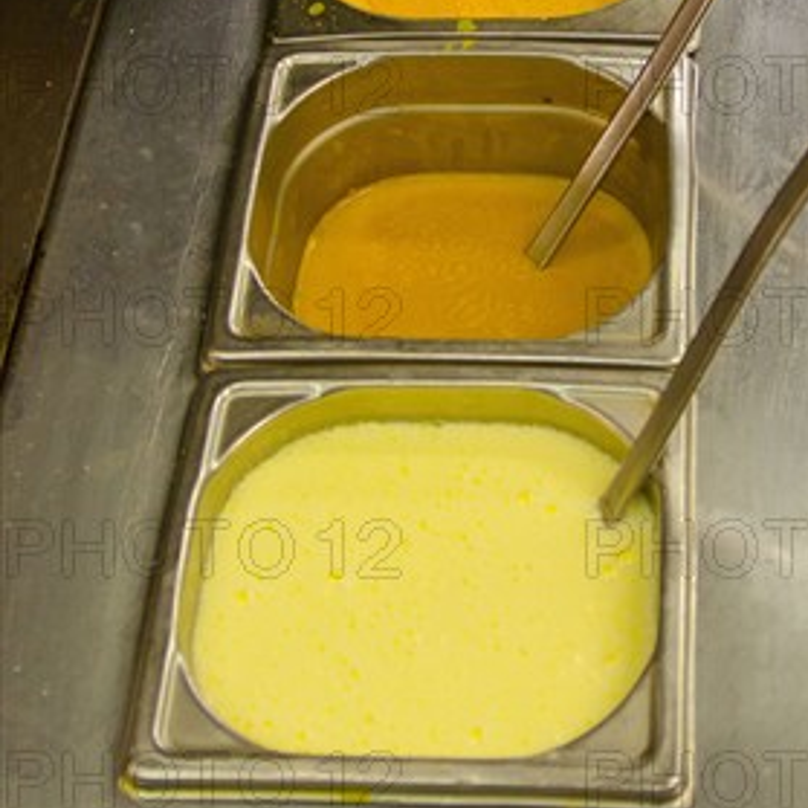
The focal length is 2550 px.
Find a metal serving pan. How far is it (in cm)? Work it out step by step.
Pixel: (383, 777)
Opposite edges: (152, 609), (690, 603)
Apparent size = √((690 - 152)² + (609 - 603)²) = 538 px
True size ≈ 17.3 cm
Depth = focal length × true size / apparent size = 2550 × 17.3 / 538 = 82.0 cm
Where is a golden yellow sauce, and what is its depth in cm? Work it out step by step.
Pixel: (424, 592)
Opposite edges: (198, 615), (655, 574)
Apparent size = √((655 - 198)² + (615 - 574)²) = 459 px
True size ≈ 15.4 cm
Depth = focal length × true size / apparent size = 2550 × 15.4 / 459 = 85.6 cm
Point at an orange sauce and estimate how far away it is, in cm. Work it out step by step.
Pixel: (464, 262)
Opposite edges: (299, 267), (650, 256)
Apparent size = √((650 - 299)² + (267 - 256)²) = 351 px
True size ≈ 13.4 cm
Depth = focal length × true size / apparent size = 2550 × 13.4 / 351 = 97.4 cm
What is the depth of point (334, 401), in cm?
89.1
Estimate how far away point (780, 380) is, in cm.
88.9
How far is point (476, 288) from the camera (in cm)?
96.2
